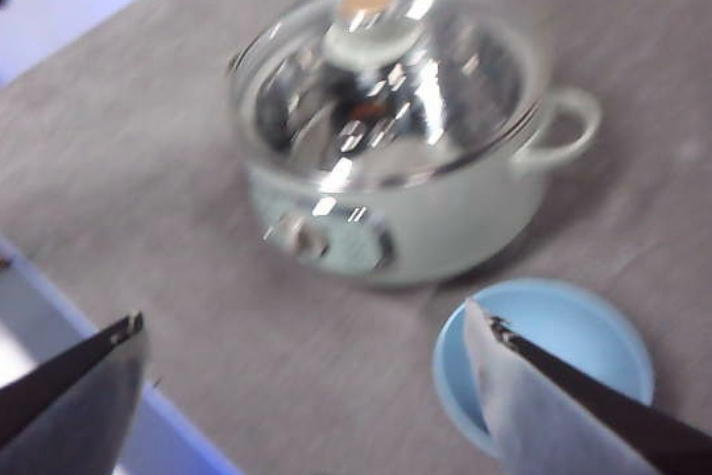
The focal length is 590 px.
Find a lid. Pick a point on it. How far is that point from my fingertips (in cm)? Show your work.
Where the fingertips would meet: pixel (310, 328), depth ~ 13.4 cm
Lid: pixel (386, 82), depth ~ 52.8 cm
Ahead = object depth - fingertip depth = 52.8 - 13.4 = 39.4 cm
Right of the fingertips ~ 6.7 cm
Down from the fingertips ~ -14.2 cm
Distance = sqrt(ahead**2 + right**2 + down**2) = sqrt(39.4**2 + 6.7**2 + (-14.2)**2) = 42.4 cm
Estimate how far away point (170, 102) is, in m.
0.714
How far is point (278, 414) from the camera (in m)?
0.433
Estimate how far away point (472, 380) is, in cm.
40.0
